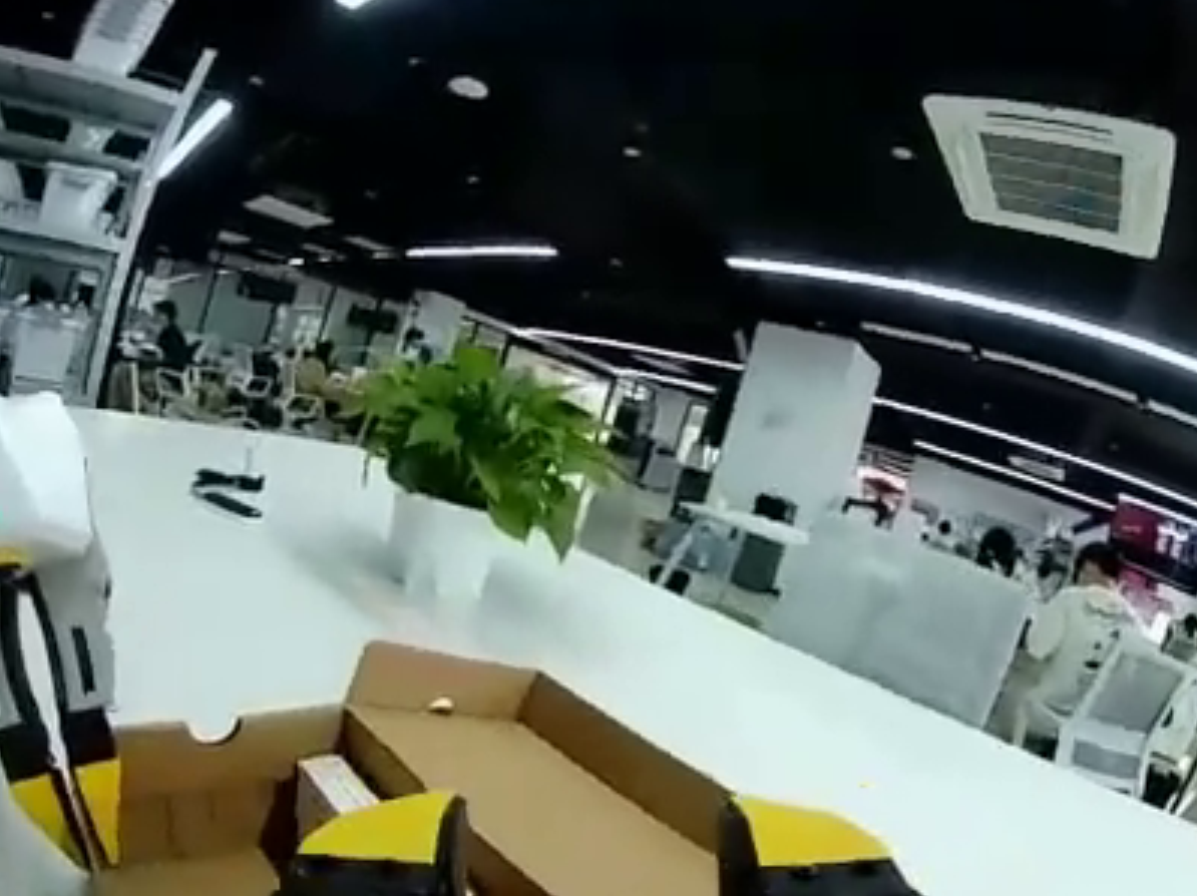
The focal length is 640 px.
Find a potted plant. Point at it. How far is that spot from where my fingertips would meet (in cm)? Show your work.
Where the fingertips would meet: at (623, 774), depth ~ 12.8 cm
Potted plant: at (476, 443), depth ~ 74.8 cm
Ahead = object depth - fingertip depth = 74.8 - 12.8 = 62.0 cm
Right of the fingertips ~ -12.3 cm
Down from the fingertips ~ -14.2 cm
Distance = sqrt(ahead**2 + right**2 + down**2) = sqrt(62.0**2 + (-12.3)**2 + (-14.2)**2) = 64.8 cm
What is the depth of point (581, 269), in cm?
477.9
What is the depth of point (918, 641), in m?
0.961
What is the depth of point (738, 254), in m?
3.936
